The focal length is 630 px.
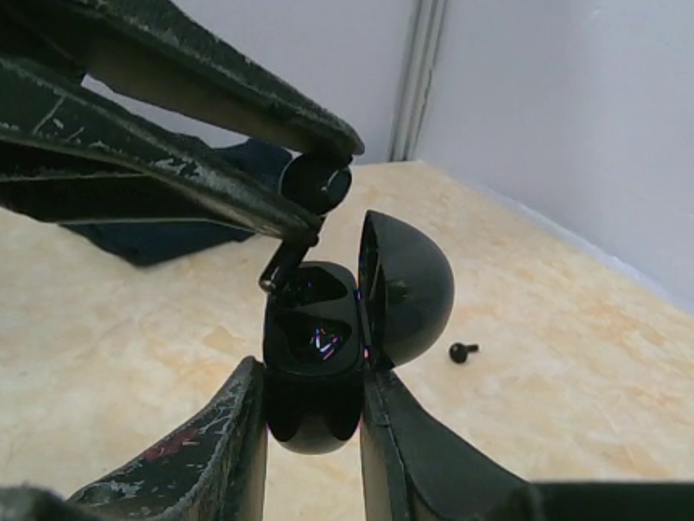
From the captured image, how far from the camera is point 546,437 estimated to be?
1.464ft

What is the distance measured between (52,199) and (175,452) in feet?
0.29

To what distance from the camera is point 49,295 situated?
0.51 meters

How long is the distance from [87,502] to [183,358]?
411 millimetres

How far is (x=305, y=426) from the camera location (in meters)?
0.12

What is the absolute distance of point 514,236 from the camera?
2.494 feet

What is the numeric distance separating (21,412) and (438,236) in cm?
47.4

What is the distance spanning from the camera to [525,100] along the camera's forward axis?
0.81 metres

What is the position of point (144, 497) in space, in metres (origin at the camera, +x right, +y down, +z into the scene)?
(-0.023, 0.027, 0.071)

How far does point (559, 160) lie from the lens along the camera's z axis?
0.78 m

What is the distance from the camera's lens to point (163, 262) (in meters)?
0.59

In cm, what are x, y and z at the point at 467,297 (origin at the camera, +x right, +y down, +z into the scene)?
(11.6, 3.6, 61.0)

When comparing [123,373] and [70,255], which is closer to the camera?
[123,373]

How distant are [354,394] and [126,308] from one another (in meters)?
0.43

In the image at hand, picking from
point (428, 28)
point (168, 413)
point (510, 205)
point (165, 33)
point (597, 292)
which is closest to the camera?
point (165, 33)

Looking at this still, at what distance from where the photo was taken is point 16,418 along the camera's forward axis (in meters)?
0.39

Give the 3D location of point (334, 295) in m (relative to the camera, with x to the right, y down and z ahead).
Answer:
(-0.003, 0.008, 0.145)

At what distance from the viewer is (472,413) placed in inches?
18.03

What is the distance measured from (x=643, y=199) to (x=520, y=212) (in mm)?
168

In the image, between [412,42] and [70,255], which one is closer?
[70,255]

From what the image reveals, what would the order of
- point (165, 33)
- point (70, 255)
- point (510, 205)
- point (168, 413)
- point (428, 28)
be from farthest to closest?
point (428, 28)
point (510, 205)
point (70, 255)
point (168, 413)
point (165, 33)

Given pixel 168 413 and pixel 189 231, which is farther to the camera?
pixel 189 231

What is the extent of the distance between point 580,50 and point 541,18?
0.07 metres
